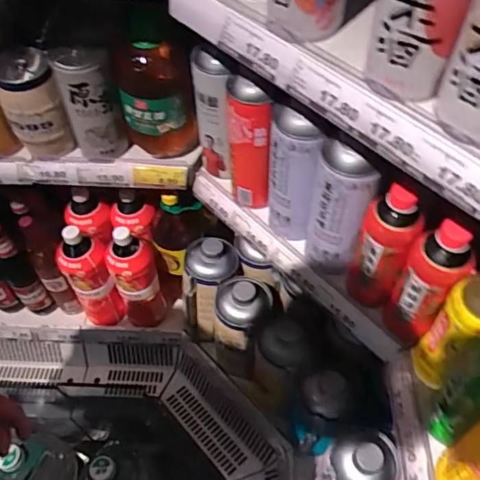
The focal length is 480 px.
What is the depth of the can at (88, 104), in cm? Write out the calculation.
Opposite edges: (75, 48), (105, 160)
Physical size ~ 18.7 cm
Size in pixels = sqrt((105 - 75)**2 + (160 - 48)**2) = 116 px
Depth = focal length * physical size / size in pixels = 480 * 18.7 / 116 = 77.4 cm
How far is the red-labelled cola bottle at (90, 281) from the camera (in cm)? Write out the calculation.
Opposite edges: (64, 227), (119, 322)
Physical size ~ 22.7 cm
Size in pixels = sqrt((119 - 64)**2 + (322 - 227)**2) = 110 px
Depth = focal length * physical size / size in pixels = 480 * 22.7 / 110 = 99.1 cm
